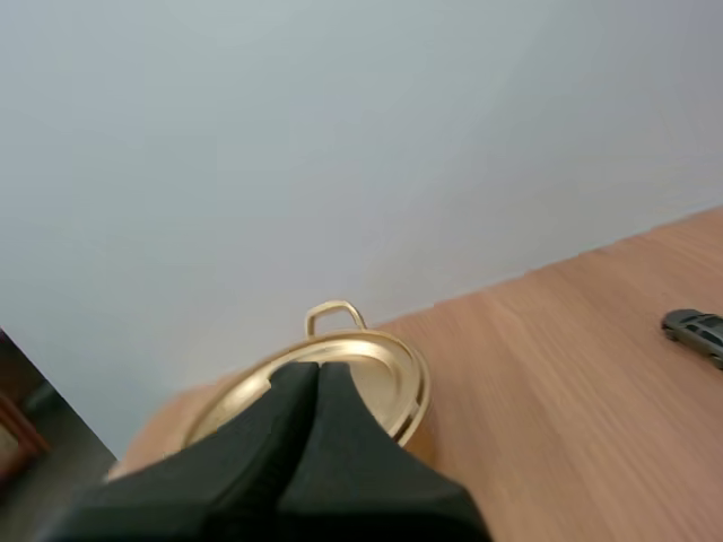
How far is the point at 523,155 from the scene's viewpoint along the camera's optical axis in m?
0.445

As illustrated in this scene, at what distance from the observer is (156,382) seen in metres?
0.549

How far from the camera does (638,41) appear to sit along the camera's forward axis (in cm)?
40.6

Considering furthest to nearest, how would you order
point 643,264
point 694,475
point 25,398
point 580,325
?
point 25,398
point 643,264
point 580,325
point 694,475

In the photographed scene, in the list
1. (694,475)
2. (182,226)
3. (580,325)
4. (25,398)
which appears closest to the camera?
(694,475)

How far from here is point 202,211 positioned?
462 millimetres

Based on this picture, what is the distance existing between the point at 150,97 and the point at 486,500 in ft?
1.436

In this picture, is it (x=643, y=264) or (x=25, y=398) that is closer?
(x=643, y=264)

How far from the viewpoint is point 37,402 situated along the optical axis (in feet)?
8.843

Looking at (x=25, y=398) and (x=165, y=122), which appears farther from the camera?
(x=25, y=398)

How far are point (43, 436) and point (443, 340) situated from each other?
271.2 centimetres

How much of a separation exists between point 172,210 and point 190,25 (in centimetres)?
17.8

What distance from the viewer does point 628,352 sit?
1.076 ft

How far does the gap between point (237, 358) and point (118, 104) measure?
0.994 feet

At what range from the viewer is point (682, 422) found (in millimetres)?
261

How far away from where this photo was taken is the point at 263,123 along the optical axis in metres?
0.427

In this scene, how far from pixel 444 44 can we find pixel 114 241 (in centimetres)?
39.4

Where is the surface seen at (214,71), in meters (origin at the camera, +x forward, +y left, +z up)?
(0.406, 0.145, 0.185)

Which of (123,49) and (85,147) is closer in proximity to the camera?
(123,49)

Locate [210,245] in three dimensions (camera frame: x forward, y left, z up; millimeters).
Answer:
(477, 173, 27)

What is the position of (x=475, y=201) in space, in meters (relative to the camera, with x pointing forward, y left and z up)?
(0.463, -0.111, 0.072)

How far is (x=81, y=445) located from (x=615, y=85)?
8.294 ft

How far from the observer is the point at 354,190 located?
45.6 cm
